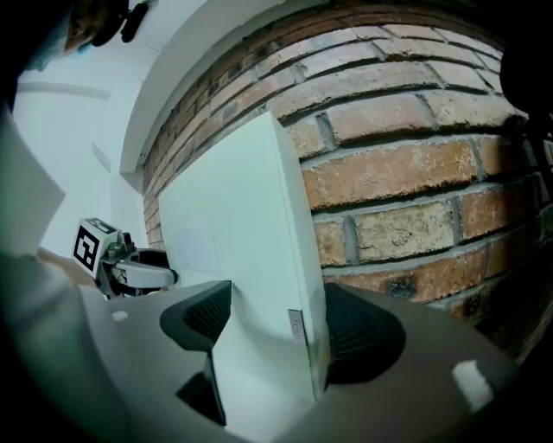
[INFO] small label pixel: (297, 327)
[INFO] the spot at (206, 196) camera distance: 10.4 centimetres
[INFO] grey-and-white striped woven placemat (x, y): not in the image
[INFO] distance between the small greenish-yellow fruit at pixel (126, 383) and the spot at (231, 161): can't see any small greenish-yellow fruit
